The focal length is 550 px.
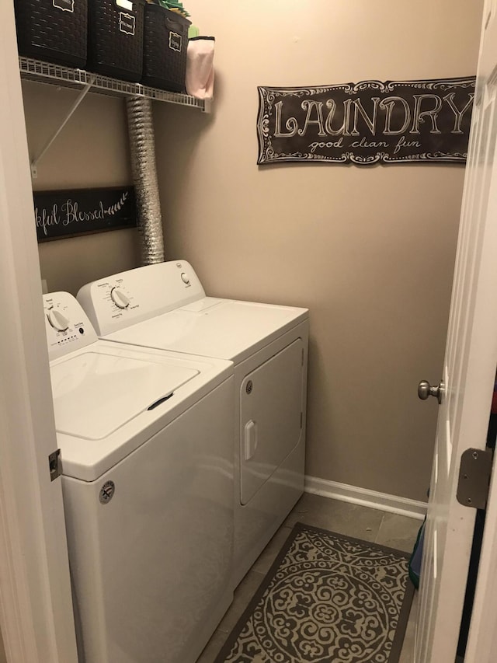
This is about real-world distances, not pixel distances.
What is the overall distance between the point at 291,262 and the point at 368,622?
1461 millimetres

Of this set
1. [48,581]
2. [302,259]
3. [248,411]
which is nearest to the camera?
[48,581]

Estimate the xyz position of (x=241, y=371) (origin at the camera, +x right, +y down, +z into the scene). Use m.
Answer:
(-0.03, 0.14, 1.87)

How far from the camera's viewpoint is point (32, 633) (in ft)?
3.62

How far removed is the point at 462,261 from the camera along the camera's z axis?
4.29 feet

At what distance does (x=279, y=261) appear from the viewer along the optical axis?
8.16 ft

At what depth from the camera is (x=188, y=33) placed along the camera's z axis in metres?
2.21

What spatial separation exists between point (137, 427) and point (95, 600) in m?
0.40

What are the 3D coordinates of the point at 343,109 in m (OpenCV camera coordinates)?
(0.38, -0.90, 2.21)

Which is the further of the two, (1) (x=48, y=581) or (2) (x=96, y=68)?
(2) (x=96, y=68)

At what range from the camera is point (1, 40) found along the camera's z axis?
2.67 feet

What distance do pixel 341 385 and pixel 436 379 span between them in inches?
16.6

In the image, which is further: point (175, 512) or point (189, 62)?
point (189, 62)

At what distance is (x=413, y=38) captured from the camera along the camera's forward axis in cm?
205

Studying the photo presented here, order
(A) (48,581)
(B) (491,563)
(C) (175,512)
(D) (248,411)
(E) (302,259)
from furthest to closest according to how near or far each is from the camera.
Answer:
(E) (302,259), (D) (248,411), (C) (175,512), (A) (48,581), (B) (491,563)

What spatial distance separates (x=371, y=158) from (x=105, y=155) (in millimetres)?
1122

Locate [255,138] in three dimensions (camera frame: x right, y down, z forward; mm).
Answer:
(29, -842, 2391)

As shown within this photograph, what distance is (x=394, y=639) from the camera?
1.87 m

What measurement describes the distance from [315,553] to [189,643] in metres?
0.75

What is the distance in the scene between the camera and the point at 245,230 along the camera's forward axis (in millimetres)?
2510

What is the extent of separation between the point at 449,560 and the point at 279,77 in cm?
201

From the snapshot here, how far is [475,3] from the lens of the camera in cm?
193

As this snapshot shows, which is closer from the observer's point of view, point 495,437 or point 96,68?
point 495,437
